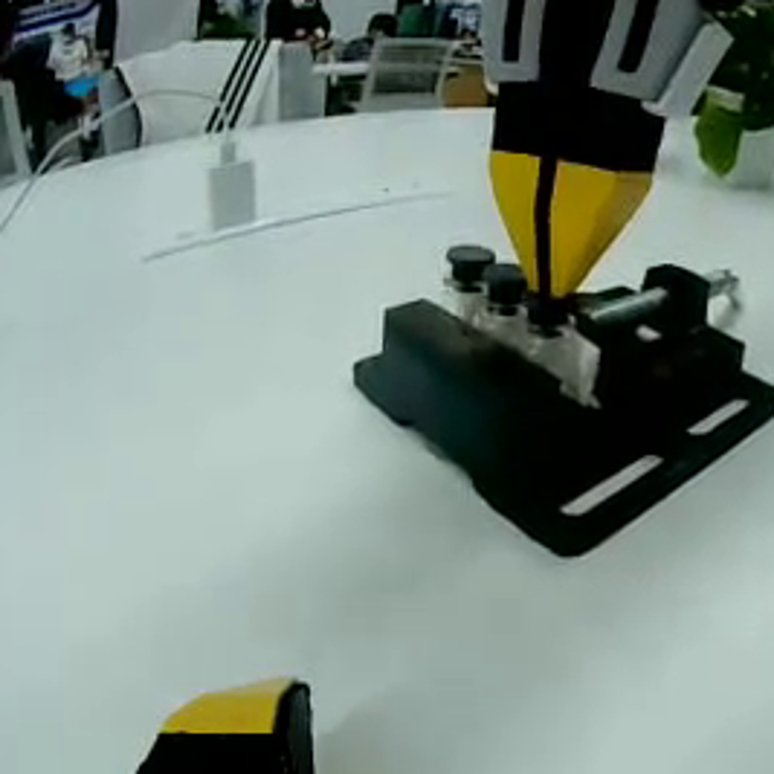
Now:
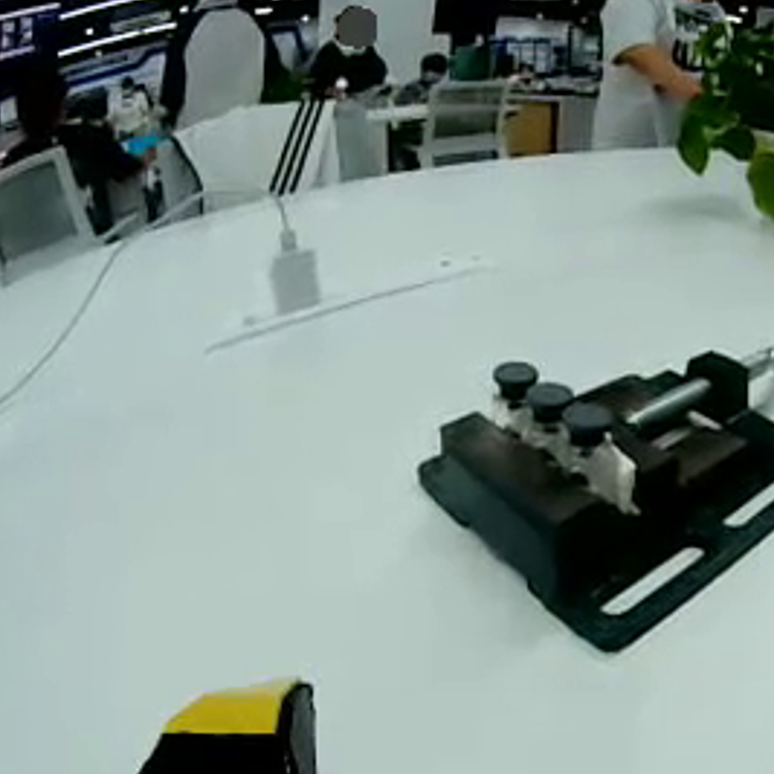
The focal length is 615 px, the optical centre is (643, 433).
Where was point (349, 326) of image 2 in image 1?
[288, 241]
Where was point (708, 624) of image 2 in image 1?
[675, 532]
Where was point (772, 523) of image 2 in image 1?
[734, 437]
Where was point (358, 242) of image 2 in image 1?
[297, 166]
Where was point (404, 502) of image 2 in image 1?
[339, 404]
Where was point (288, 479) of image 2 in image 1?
[212, 380]
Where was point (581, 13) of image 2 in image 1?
out of view
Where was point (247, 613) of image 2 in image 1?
[158, 515]
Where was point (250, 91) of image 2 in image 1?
[186, 31]
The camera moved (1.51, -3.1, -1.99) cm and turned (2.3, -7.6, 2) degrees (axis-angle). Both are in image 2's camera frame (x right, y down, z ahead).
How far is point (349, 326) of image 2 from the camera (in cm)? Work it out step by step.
In image 1: (288, 241)
Lens distortion: too large to triangulate
Depth by eye ≈ 42.7 cm
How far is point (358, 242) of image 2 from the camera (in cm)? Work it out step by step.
In image 1: (297, 166)
Lens distortion: too large to triangulate
Depth by eye ≈ 61.9 cm
